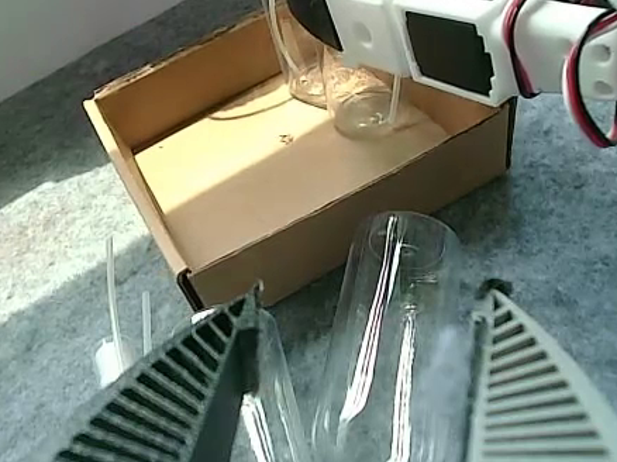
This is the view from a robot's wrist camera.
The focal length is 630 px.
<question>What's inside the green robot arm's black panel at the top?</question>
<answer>The arm is white, not green; the panel's inside isn't visible.</answer>
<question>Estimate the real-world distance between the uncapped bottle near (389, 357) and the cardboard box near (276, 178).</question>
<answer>The distance is about 11.5 centimeters.</answer>
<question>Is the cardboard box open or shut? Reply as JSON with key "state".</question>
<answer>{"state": "open"}</answer>
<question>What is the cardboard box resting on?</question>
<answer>The cardboard box is resting on a grey, carpet-like surface.</answer>
